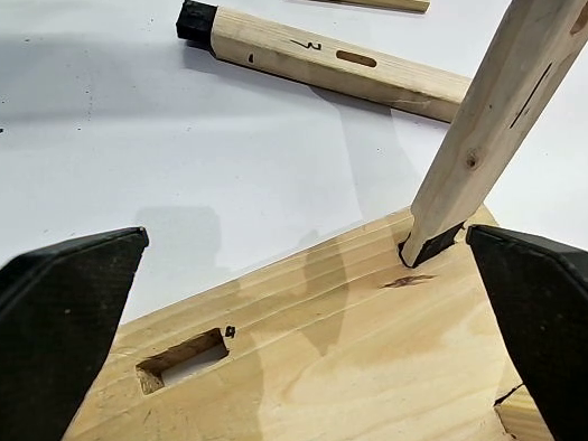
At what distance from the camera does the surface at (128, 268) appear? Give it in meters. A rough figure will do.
0.09 m

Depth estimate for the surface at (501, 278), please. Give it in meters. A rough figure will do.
0.08 m

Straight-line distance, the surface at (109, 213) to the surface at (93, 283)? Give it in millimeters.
140 mm

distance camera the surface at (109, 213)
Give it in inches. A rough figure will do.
8 in

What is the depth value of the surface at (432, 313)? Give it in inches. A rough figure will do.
7 in

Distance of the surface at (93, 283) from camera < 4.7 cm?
No

